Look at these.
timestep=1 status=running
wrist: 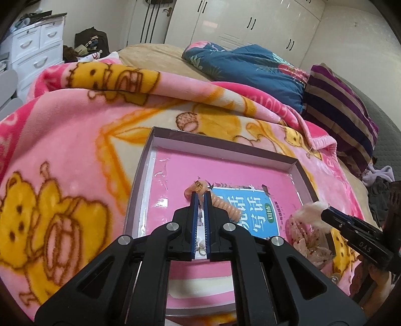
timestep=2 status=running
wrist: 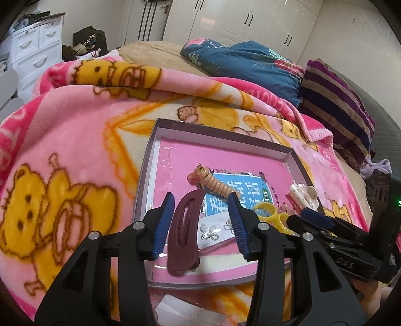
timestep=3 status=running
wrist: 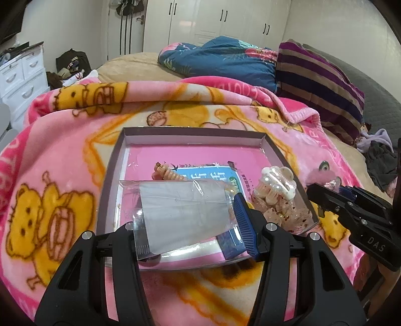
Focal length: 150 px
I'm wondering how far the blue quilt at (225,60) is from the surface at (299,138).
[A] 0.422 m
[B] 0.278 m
[A] 0.422 m
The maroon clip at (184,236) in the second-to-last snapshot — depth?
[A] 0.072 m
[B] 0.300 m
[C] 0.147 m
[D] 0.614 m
[C] 0.147 m
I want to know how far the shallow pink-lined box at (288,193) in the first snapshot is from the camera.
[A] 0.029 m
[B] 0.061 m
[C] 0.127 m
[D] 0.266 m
[D] 0.266 m
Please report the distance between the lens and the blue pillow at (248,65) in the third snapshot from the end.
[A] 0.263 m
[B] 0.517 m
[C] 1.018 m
[B] 0.517 m
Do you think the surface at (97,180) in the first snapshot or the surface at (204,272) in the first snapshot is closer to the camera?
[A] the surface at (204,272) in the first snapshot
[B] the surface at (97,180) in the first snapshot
[A] the surface at (204,272) in the first snapshot
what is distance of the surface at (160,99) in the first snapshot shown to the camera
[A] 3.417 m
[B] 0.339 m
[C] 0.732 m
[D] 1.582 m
[B] 0.339 m
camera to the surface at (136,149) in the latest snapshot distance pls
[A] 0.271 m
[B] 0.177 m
[A] 0.271 m
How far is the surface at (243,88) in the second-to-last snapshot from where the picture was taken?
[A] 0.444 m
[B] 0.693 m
[A] 0.444 m
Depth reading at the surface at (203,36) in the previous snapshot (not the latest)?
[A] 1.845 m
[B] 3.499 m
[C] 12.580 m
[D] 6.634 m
[A] 1.845 m
